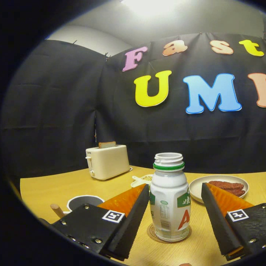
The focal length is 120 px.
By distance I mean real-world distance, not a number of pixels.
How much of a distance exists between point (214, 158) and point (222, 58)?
2.898 ft

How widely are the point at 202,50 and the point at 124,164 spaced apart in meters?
1.148

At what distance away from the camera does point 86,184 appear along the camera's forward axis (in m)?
0.523

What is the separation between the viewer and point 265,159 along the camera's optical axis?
38.5cm

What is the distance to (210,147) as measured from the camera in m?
0.637

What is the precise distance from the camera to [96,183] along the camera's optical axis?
544mm

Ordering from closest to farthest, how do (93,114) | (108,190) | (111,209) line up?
(111,209) → (108,190) → (93,114)

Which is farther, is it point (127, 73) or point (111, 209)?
point (127, 73)

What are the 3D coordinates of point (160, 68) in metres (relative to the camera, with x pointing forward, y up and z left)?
(0.901, 0.650, -0.187)

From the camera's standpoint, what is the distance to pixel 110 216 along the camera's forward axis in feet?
0.236

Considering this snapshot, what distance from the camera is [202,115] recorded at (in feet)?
2.197

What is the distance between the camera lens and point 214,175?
33.8cm

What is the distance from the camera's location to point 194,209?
21.6 cm

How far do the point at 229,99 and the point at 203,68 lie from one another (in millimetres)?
346

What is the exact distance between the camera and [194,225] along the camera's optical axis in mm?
154

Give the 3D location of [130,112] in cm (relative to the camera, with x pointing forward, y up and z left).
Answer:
(107.3, 20.2, 2.5)

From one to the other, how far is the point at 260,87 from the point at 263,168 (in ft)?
2.103

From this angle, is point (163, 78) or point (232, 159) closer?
point (232, 159)

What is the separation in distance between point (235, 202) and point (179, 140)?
2.437 feet

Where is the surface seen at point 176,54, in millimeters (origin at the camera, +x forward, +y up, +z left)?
(805, 795, -296)

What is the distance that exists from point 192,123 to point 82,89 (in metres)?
1.350

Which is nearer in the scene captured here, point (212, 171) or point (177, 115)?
point (212, 171)

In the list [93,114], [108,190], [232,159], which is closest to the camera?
[108,190]
